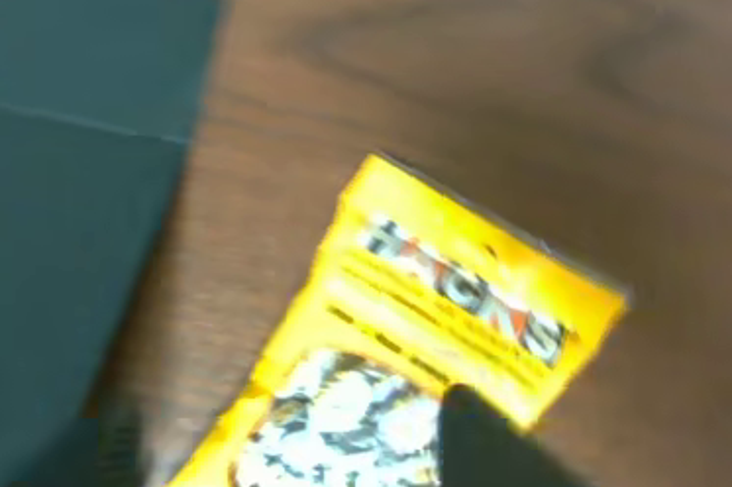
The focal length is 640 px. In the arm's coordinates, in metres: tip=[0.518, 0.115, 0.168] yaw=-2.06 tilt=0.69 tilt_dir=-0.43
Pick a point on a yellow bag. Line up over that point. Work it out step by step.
Yellow bag: pixel (440, 303)
Going straight down, the gripper lands at: (301, 397)
Gap right in the picture ≈ 0.054 m
Gap up in the picture ≈ 0.035 m
Picture right, in the arm's axes = (cos(yaw), sin(yaw)) = (cos(-2.06), sin(-2.06)) = (-0.470, -0.883)
Picture up, in the arm's axes = (-sin(yaw), cos(yaw)) = (0.883, -0.470)
Move = gap right × picture right + gap up × picture up = 0.054 × (-0.470, -0.883) + 0.035 × (0.883, -0.470) = (0.006, -0.064) m
New position = tip + move = (0.518, 0.115) + (0.006, -0.064) = (0.524, 0.051) m
Distance to move = √(0.006² + (-0.064)²) = 0.064 m
Lined up already (within 0.02 m)? 0.064 ≥ 0.02, so no
